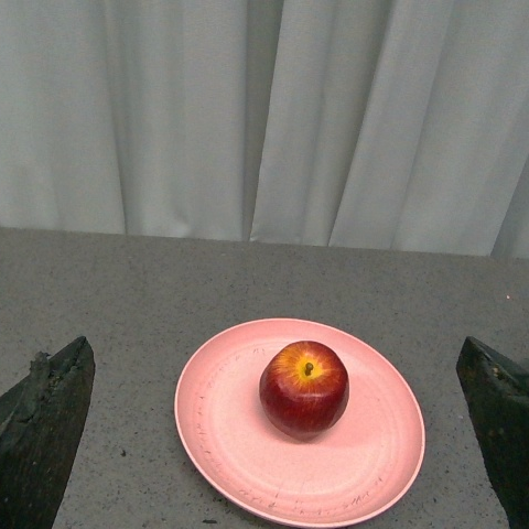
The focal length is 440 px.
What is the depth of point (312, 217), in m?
0.69
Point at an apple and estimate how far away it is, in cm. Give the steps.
Position in the image: (304, 385)
Opposite edges: (271, 422), (338, 356)
Size in pixels = sqrt((338 - 271)**2 + (422 - 356)**2) = 94 px
Real size ~ 8.2 cm
Depth = focal length * real size / size in pixels = 440 * 8.2 / 94 = 38.4 cm
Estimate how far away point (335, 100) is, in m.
0.59
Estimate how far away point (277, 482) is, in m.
0.37
